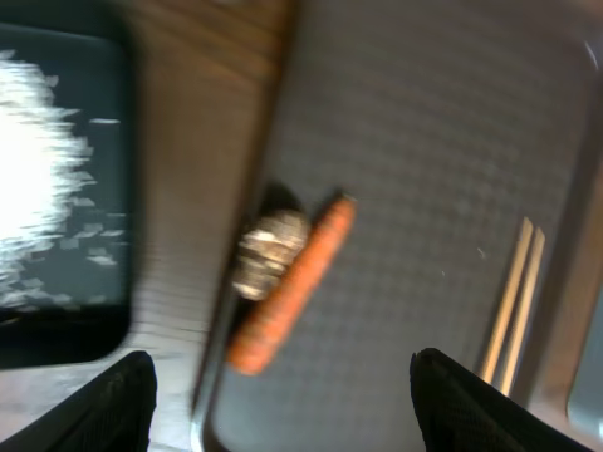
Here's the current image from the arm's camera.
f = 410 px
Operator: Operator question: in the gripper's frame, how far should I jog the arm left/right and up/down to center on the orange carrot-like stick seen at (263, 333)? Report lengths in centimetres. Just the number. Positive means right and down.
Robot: -1.3, 10.0
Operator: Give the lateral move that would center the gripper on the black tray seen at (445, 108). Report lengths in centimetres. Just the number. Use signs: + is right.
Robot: 12.3
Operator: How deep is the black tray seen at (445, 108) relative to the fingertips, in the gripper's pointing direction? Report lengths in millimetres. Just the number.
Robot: 249
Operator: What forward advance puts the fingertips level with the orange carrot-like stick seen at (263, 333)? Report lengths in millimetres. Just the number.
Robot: 129
